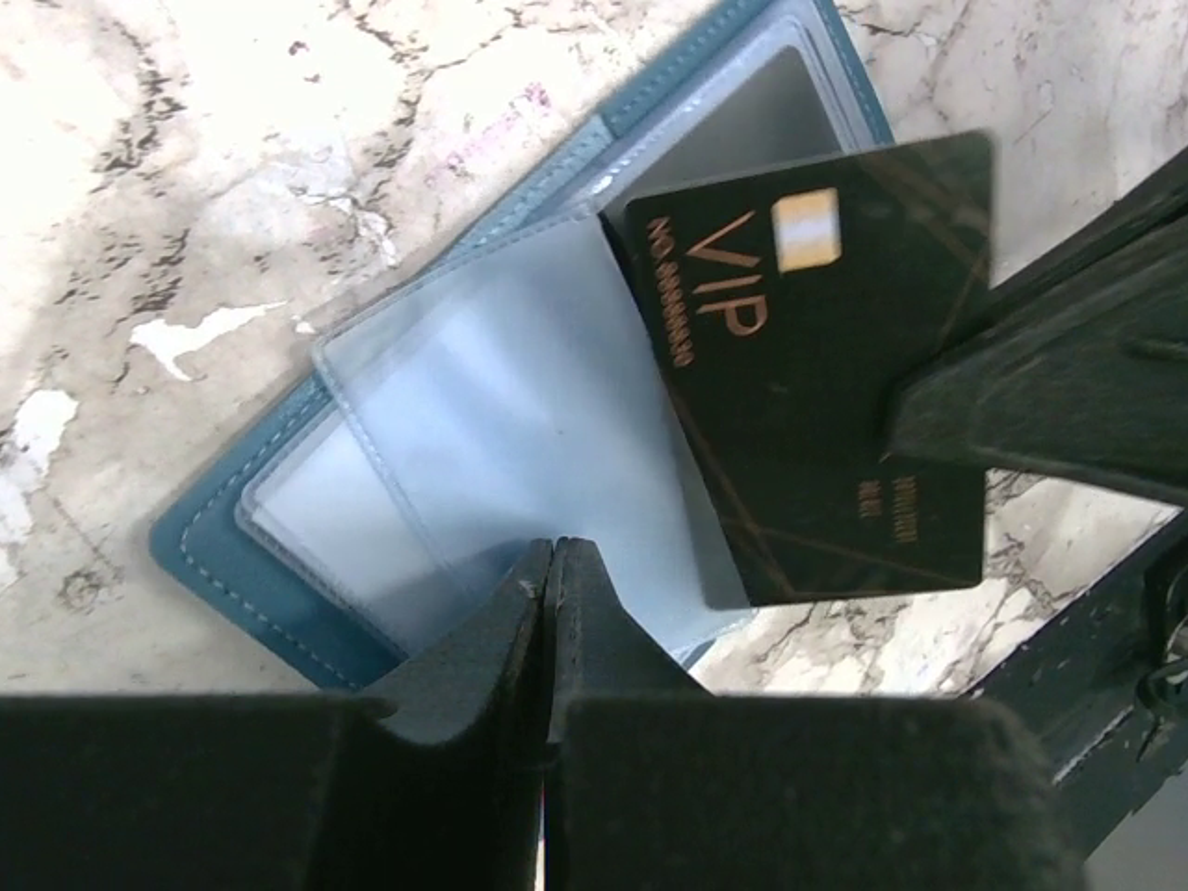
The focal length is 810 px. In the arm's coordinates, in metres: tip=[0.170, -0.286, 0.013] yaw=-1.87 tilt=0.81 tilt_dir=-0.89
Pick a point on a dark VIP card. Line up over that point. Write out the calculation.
Dark VIP card: at (813, 264)
Spot straight below the gripper: (538, 545)
Error right in the image ≈ 0.029 m
Error up in the image ≈ 0.053 m
Image right, in the arm's axes = (cos(yaw), sin(yaw)) = (cos(-1.87), sin(-1.87)) = (-0.295, -0.956)
Image up, in the arm's axes = (-sin(yaw), cos(yaw)) = (0.956, -0.295)
Move = error right · image right + error up · image up = 0.029 · (-0.295, -0.956) + 0.053 · (0.956, -0.295) = (0.042, -0.043) m
Target = tip + move = (0.170, -0.286) + (0.042, -0.043) = (0.212, -0.329) m
Distance to move = √(0.042² + (-0.043)²) = 0.060 m
Lined up before moving (within 0.02 m)? 0.060 ≥ 0.02, so no
